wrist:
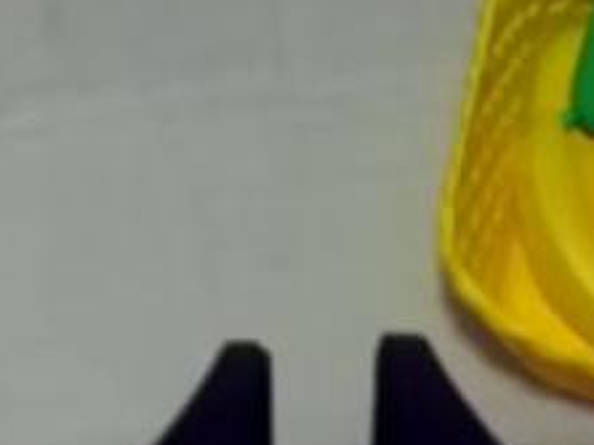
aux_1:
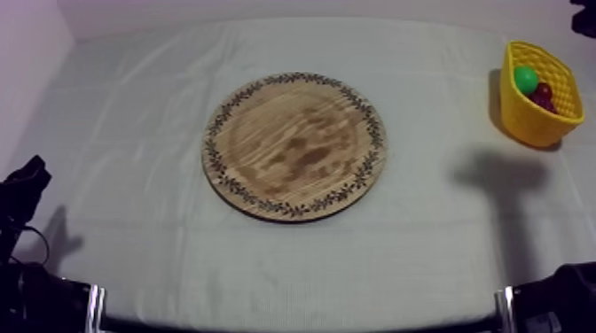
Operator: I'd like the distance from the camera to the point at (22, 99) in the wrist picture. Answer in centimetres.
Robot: Maybe 51.8 centimetres.
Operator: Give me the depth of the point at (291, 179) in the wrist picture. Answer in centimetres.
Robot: Roughly 48.2 centimetres from the viewpoint.
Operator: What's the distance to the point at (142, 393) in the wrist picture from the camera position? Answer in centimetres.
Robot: 45.4 centimetres, roughly.
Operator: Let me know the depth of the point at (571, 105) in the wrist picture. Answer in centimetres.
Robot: Maybe 46.2 centimetres.
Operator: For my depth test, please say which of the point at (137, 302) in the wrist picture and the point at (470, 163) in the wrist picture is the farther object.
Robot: The point at (137, 302) in the wrist picture is further.
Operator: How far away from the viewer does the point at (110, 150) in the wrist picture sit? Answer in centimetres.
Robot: Maybe 50.1 centimetres.
